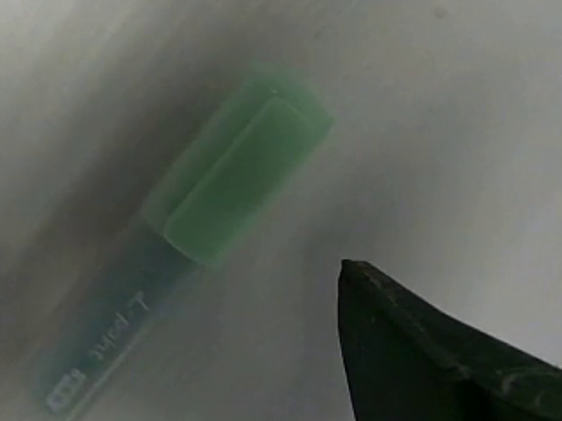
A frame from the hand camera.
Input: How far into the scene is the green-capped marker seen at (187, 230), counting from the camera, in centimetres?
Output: 15.9
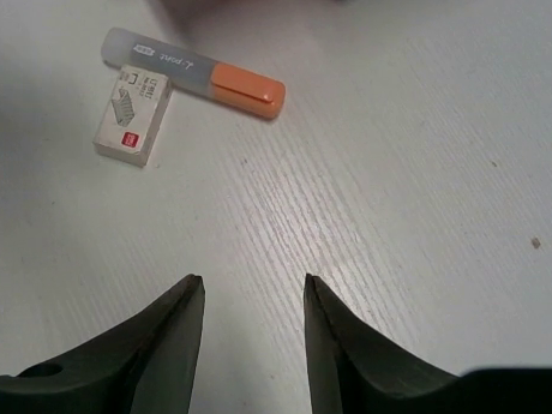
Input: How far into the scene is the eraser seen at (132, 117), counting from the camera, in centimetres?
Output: 28.2
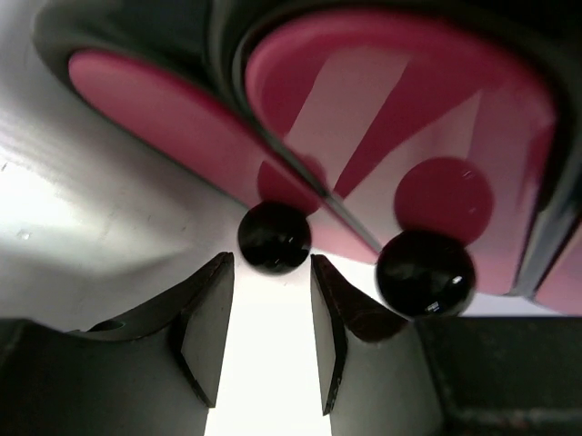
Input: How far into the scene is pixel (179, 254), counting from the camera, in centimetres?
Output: 15.2
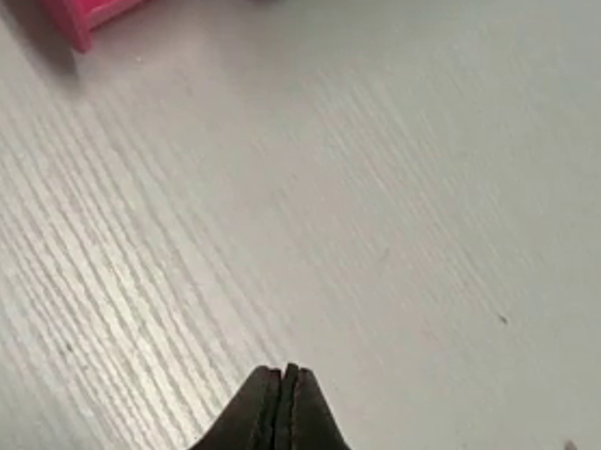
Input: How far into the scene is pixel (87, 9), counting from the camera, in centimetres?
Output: 26.5
